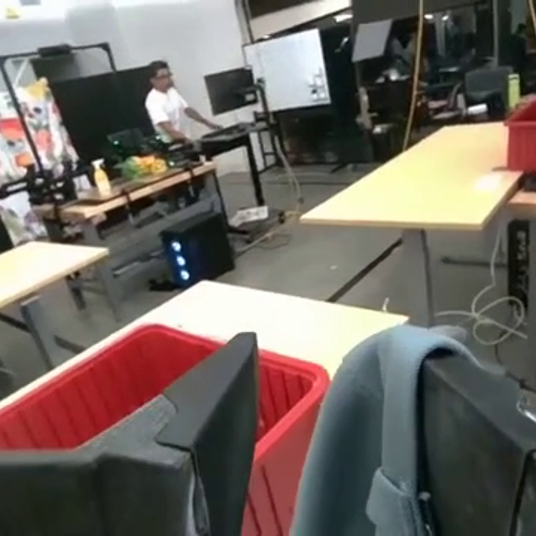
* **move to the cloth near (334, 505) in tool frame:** Right 0 inches, then down 1 inch, then back 1 inch.
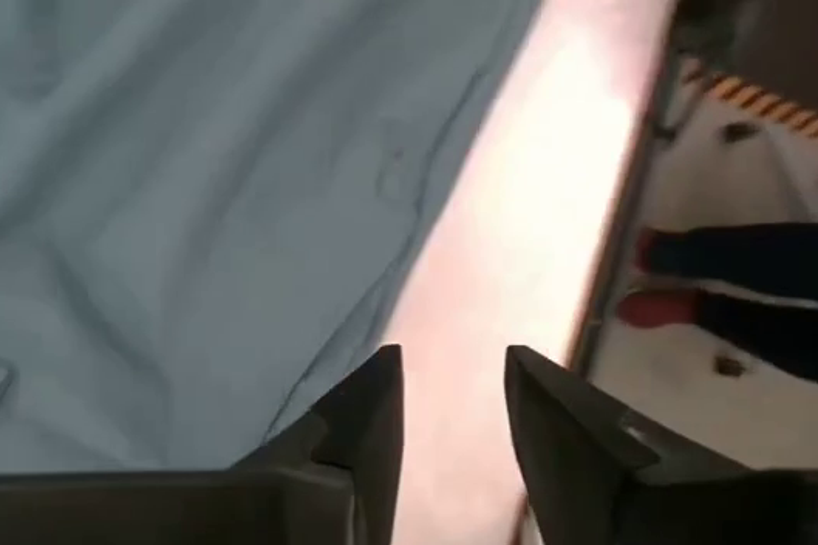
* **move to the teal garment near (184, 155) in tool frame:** Left 4 inches, then up 1 inch, then forward 5 inches.
